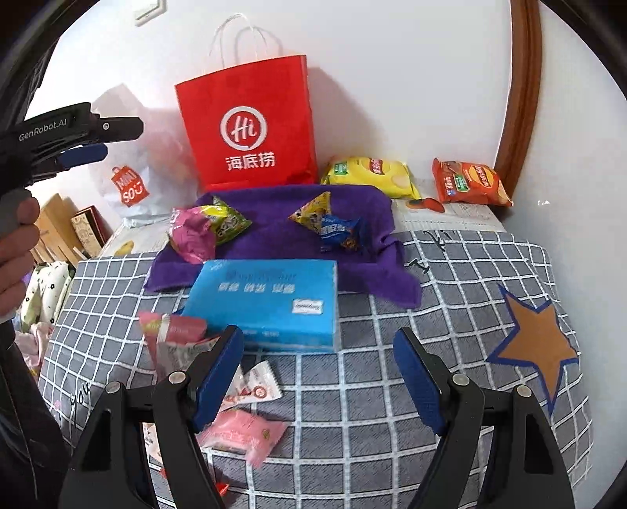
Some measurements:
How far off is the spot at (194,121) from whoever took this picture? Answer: Somewhere near 0.328 meters.
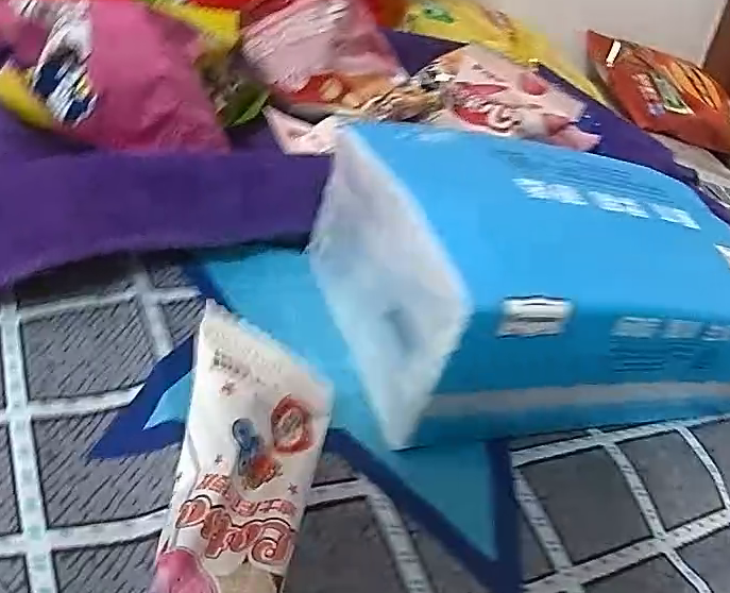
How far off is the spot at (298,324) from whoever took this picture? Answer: Somewhere near 0.198 meters.
